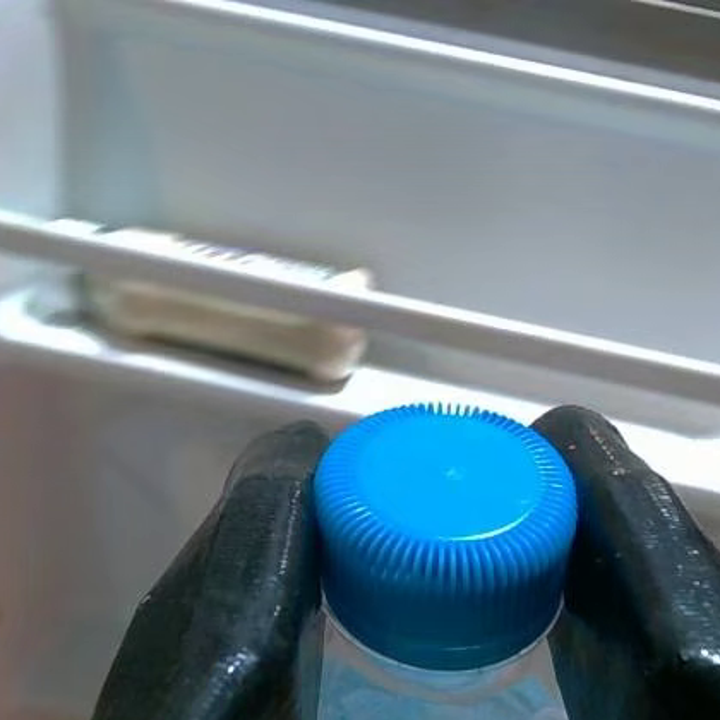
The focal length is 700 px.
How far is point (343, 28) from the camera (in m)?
0.246
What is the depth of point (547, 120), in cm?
24.9
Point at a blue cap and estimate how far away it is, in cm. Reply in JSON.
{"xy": [446, 506], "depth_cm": 7.1}
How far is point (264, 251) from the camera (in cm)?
28.7
